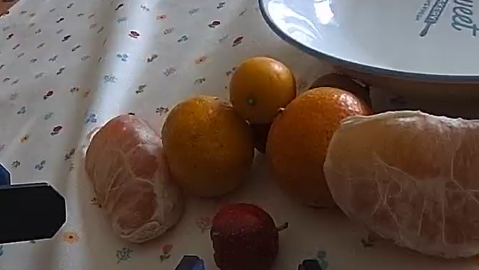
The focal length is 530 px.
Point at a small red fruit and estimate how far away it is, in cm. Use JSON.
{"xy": [245, 239], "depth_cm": 17.1}
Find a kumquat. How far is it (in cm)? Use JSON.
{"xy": [262, 88], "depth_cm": 19.2}
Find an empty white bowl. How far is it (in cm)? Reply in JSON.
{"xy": [468, 62], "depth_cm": 21.7}
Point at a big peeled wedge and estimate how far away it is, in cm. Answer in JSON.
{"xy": [460, 175], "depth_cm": 14.8}
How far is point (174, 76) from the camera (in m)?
0.293
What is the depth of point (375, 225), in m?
0.154
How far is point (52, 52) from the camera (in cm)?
37.5
